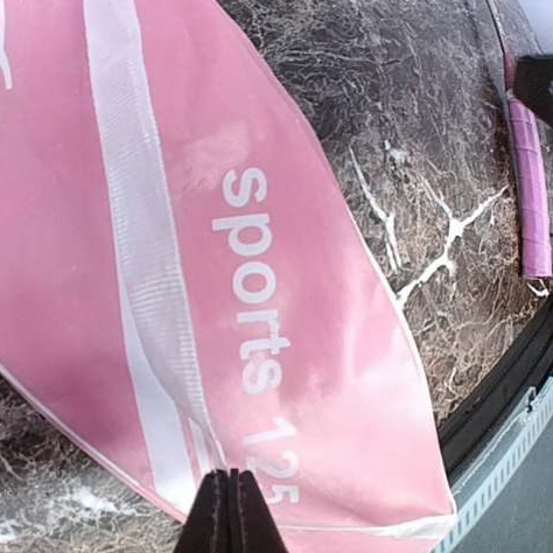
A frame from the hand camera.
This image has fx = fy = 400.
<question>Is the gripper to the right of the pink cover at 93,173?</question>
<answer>Yes</answer>
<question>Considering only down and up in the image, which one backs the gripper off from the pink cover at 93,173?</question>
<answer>Down</answer>
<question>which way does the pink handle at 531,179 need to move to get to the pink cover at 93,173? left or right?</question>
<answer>Left</answer>
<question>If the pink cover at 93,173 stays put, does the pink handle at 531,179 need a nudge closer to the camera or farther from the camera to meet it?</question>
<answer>Closer</answer>
